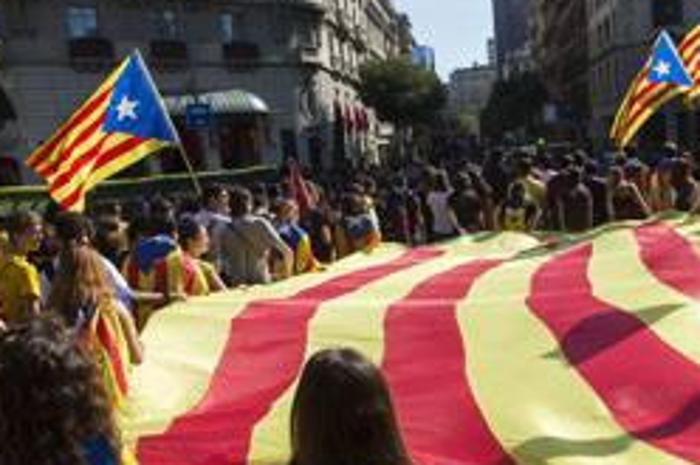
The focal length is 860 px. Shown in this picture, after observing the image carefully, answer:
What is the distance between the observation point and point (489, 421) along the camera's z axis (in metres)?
3.30

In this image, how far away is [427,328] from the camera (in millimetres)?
4526

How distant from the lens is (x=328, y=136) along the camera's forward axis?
49141mm

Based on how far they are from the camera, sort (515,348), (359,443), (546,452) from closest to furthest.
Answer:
(359,443) < (546,452) < (515,348)

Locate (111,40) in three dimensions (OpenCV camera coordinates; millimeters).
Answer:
(-9346, -7655, 37620)

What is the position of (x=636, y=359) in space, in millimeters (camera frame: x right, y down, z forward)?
(1280, 566, 3658)

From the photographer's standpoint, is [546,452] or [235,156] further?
[235,156]

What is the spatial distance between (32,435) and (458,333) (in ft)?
7.65

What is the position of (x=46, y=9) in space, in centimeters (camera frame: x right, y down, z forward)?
(-1140, -850, 3644)

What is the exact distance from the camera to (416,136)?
217ft

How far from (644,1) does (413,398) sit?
4354 centimetres

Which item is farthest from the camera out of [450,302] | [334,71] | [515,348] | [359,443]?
[334,71]

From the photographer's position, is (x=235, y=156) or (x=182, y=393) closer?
(x=182, y=393)

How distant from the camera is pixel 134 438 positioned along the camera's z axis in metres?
3.54

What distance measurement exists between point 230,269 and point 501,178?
6.57 meters

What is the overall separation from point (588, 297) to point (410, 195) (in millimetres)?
7215

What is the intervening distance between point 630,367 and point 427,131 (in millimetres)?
64902

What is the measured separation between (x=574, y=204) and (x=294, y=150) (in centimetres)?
3440

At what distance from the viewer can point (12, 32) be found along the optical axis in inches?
1406

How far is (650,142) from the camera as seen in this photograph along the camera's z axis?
4669 cm

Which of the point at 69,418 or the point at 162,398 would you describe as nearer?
the point at 69,418

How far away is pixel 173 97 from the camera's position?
39023 mm

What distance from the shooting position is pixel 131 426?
3.69 metres
